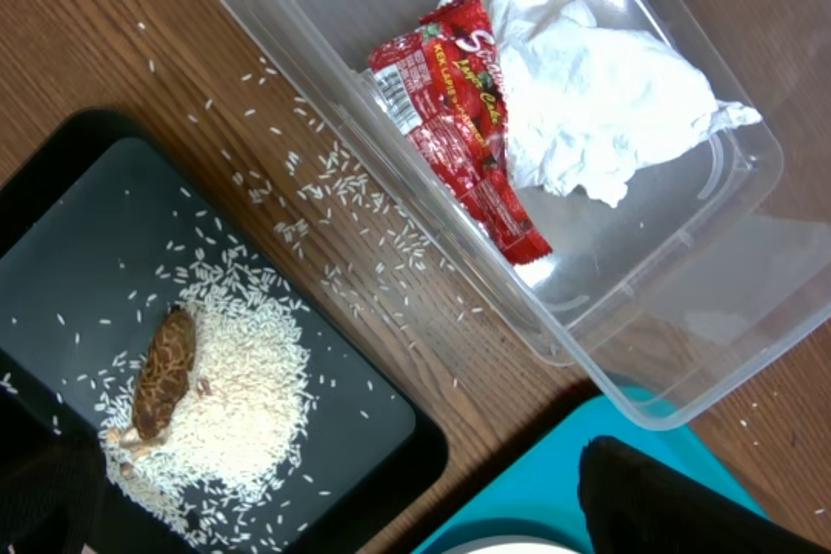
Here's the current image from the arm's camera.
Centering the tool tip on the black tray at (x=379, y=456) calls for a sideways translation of 0.02m to the right.
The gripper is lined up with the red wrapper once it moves 0.05m to the right and 0.06m up.
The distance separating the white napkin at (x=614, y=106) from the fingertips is 0.22m.
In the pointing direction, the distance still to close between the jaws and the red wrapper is 0.19m.
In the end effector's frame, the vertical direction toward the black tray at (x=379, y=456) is down.
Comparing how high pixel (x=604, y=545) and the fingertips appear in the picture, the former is lower.
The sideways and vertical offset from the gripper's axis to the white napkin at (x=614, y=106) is 0.13m to the right and 0.04m up.
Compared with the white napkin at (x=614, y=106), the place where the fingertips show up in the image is lower.
